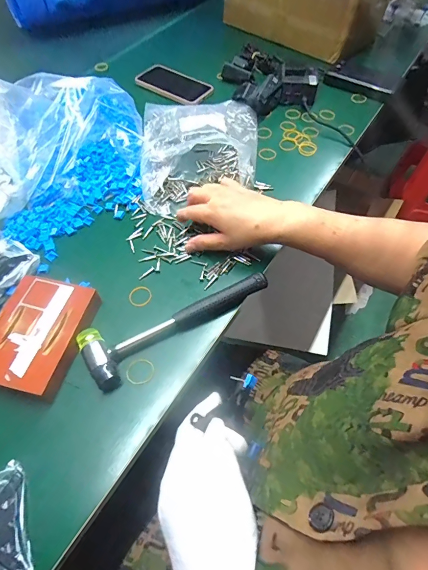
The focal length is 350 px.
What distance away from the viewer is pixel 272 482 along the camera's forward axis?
10.35 inches

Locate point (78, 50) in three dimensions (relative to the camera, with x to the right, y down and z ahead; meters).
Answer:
(-0.387, -0.670, 0.993)

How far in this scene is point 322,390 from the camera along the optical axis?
28.3 centimetres

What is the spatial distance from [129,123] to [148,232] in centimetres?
26.6

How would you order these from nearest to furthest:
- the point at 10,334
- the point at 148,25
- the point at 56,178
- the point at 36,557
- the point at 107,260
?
the point at 36,557
the point at 10,334
the point at 107,260
the point at 56,178
the point at 148,25

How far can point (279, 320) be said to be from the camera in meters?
0.844

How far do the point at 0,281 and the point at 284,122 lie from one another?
0.568 metres

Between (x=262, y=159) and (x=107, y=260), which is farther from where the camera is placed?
(x=262, y=159)

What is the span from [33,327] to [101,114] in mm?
434

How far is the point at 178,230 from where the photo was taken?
1.738ft

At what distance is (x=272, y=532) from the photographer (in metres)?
0.241

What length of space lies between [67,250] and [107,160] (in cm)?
19.5

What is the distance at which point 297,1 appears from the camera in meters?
0.769

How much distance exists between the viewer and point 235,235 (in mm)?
456

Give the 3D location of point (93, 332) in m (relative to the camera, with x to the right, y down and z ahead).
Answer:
(-0.145, 0.057, 0.420)

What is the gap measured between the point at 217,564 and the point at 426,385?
189 millimetres

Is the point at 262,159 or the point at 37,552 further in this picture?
the point at 262,159

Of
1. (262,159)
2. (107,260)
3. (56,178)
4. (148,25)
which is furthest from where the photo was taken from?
(148,25)

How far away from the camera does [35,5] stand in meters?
0.876

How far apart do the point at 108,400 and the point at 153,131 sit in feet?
1.574

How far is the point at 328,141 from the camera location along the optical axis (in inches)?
25.65

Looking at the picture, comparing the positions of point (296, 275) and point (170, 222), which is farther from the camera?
point (296, 275)

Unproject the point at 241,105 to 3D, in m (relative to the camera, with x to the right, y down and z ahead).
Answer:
(0.053, -0.353, 0.686)
